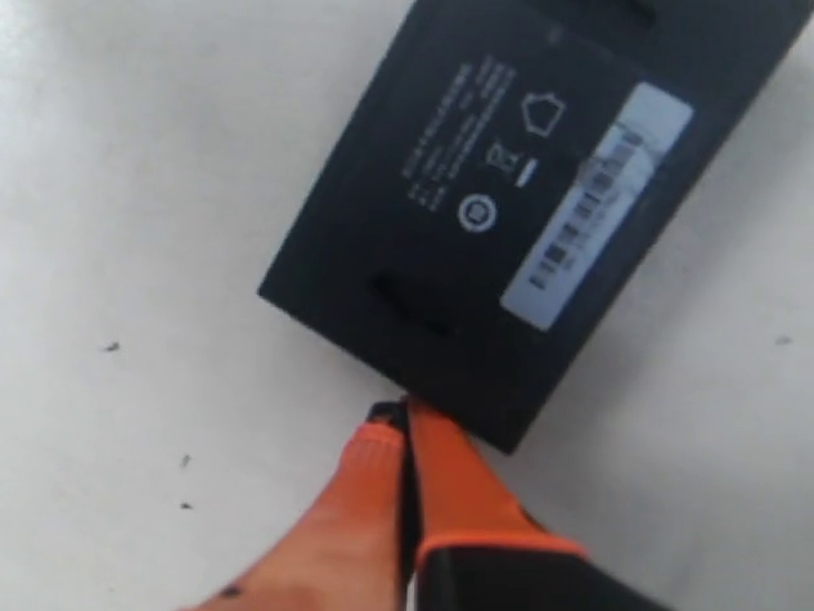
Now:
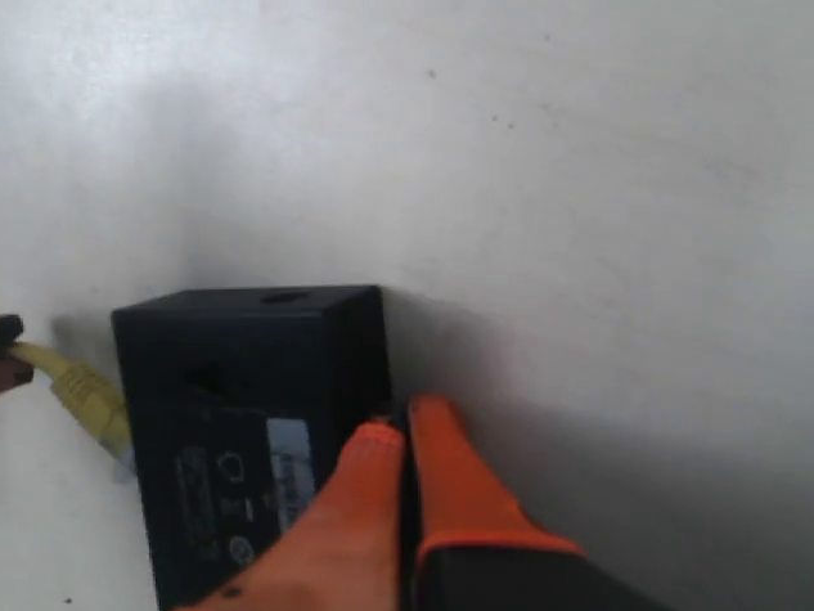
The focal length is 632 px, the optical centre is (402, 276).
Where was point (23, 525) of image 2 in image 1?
[65, 263]
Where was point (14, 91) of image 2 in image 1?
out of view
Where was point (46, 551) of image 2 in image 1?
[102, 294]
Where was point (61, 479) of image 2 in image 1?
[151, 183]
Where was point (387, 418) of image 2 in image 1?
on the gripper
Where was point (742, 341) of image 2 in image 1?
out of view
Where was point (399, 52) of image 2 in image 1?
out of view
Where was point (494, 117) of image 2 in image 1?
out of view
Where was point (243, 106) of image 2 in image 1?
out of view
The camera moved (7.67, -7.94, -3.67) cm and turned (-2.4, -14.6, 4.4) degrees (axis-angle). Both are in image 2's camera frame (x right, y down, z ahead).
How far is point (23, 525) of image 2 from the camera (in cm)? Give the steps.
Match in image 1: (65, 263)
Lens distortion: small
Corrected for the turn = (65, 263) rotated by (2.4, 14.6, -4.4) degrees = (249, 257)
Shift in y = 257 − 525 = -268 px
Pixels from centre = 257 − 276 = -19 px
Depth = (focal length × move down − pixels from centre × move ahead) ÷ shift = (632 × (-7.94) − (-19) × (-3.67)) ÷ (-268) = (-5018.08 − 69.73) ÷ (-268) = -5087.81 ÷ (-268) = 19.0 cm
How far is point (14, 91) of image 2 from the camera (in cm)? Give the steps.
Match in image 1: out of view, so can't triangulate
Estimated depth ≈ 16.2 cm
